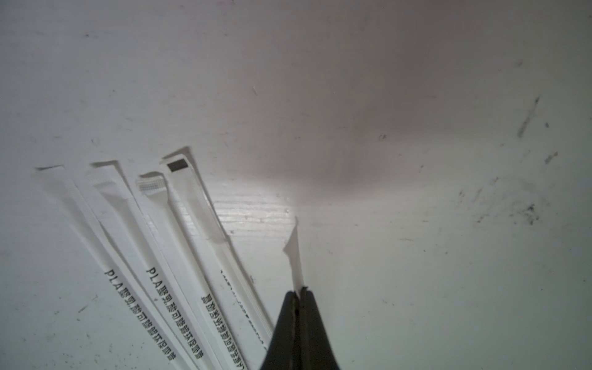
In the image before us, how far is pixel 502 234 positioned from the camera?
0.488ft

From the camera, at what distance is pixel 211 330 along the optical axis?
16.3 centimetres

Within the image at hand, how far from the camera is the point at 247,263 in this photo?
5.58 inches

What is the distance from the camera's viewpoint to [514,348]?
0.206 m

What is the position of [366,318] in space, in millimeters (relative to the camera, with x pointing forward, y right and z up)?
(172, 57, -105)

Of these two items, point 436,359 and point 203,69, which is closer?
point 203,69

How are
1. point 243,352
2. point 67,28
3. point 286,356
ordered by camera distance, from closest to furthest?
point 286,356 → point 67,28 → point 243,352

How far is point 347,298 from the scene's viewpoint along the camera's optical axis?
0.162 metres

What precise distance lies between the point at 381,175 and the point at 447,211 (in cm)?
5.6

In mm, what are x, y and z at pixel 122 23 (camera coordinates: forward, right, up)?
(88, -75, 63)

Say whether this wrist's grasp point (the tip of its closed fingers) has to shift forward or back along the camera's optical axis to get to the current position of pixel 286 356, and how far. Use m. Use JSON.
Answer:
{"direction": "back", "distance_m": 0.034}

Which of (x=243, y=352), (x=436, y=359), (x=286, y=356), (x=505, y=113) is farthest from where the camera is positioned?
(x=436, y=359)

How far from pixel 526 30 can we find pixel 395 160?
0.082 meters

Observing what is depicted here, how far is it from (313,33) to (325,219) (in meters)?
0.094

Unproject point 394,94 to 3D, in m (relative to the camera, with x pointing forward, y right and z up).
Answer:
(0.108, 0.051, 0.043)

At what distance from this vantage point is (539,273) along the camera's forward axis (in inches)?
6.59

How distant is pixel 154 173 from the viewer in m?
0.114

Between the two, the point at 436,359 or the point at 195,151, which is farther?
the point at 436,359

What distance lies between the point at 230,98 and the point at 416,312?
20.6 cm

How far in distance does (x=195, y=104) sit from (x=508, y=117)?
0.558 ft

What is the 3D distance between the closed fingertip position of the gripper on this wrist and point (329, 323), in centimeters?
9.9

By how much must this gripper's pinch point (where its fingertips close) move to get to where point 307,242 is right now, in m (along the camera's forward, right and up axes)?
(0.044, 0.006, 0.014)

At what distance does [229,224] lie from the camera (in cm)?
12.9

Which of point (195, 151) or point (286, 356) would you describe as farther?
point (195, 151)

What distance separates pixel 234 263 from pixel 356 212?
8.7cm

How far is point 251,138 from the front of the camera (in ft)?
0.363

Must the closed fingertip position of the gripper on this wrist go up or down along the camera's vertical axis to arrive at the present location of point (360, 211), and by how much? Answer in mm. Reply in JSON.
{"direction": "up", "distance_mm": 33}
